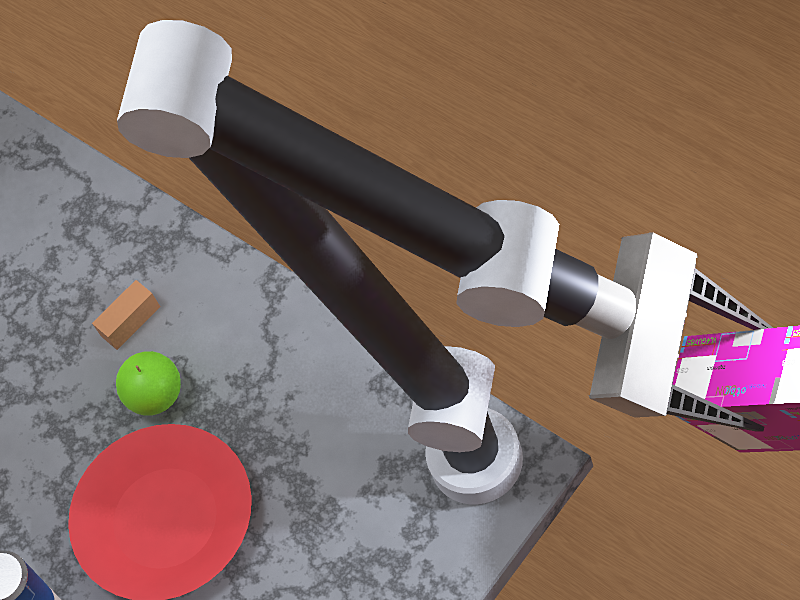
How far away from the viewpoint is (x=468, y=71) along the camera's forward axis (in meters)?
3.429

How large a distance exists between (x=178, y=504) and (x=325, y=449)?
0.151 meters

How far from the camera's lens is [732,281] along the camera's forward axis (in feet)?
10.467

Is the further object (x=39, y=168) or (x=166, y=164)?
(x=166, y=164)

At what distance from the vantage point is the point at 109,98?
11.582 feet

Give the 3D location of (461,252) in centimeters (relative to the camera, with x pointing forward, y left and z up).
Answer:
(168.3, -4.5, 3.5)

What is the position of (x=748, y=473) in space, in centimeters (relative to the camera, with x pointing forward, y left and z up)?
(305.8, -46.6, -23.2)

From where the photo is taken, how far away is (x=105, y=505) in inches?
86.91

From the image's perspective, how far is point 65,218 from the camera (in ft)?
7.792

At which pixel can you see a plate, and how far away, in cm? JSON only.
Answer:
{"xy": [160, 512], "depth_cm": 219.8}

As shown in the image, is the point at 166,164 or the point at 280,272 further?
the point at 166,164

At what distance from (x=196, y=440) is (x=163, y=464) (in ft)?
0.136

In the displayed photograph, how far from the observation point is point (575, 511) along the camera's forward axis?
308.0 cm

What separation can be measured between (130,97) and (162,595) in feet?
2.274

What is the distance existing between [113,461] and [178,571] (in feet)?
0.438

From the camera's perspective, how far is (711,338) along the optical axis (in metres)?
1.919

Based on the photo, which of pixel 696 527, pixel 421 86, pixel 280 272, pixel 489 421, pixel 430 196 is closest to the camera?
pixel 430 196

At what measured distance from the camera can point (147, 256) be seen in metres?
2.335
